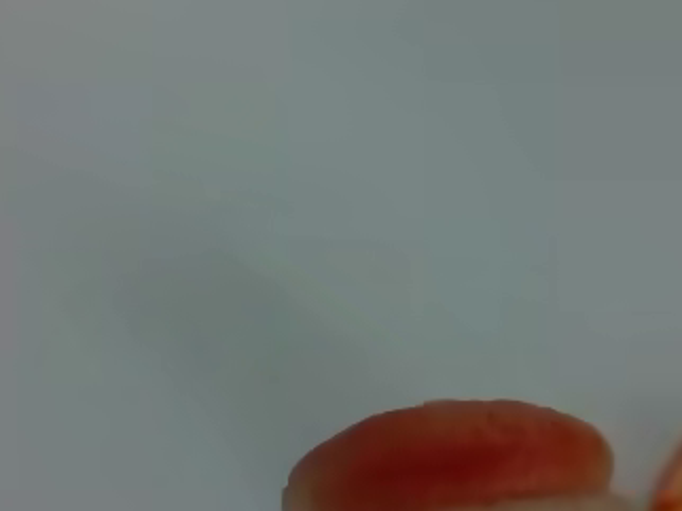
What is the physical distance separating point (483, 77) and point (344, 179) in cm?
6.9

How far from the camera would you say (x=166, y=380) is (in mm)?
355

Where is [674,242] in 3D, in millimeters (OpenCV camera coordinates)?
(106, -4, 421)

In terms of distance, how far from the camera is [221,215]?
15.38 inches

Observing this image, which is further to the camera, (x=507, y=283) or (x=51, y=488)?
(x=507, y=283)

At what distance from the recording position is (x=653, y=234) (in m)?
0.422

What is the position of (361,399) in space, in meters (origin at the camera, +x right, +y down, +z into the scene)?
(0.006, 0.041, 0.365)

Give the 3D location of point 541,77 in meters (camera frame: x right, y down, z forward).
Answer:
(0.068, -0.061, 0.450)

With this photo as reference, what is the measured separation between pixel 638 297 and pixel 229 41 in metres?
0.156

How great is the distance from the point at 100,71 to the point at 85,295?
0.276ft

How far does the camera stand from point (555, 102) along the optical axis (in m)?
0.445

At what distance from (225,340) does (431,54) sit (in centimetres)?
13.7

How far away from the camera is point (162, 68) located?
0.417 metres

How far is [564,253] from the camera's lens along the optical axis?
0.410 metres

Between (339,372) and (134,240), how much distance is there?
0.072m

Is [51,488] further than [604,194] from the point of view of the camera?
No

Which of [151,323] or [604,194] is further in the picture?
[604,194]

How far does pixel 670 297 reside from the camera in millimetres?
409

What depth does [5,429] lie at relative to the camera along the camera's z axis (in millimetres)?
337

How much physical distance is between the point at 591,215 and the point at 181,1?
0.501 feet

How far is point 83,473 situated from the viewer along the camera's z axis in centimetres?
33.5
